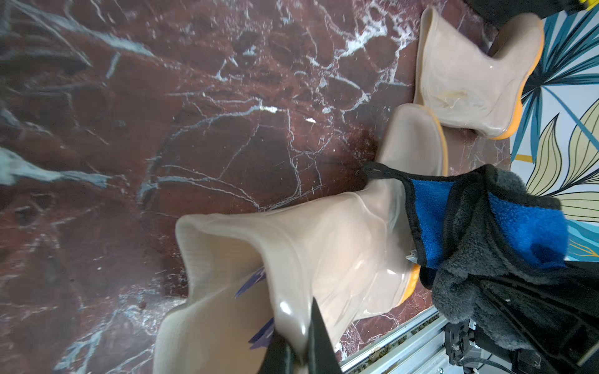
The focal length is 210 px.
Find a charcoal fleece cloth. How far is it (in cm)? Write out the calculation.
Location: (487, 230)
Endpoints: (431, 288), (496, 168)
Apparent size = sqrt((496 - 431)^2 + (288 - 168)^2) = 136 px
Real size: about 10.8 cm
Depth = focal length * real size / apparent size = 210 * 10.8 / 136 = 16.7 cm
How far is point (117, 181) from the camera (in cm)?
16.7
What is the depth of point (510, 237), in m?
0.144
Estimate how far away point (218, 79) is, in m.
0.203
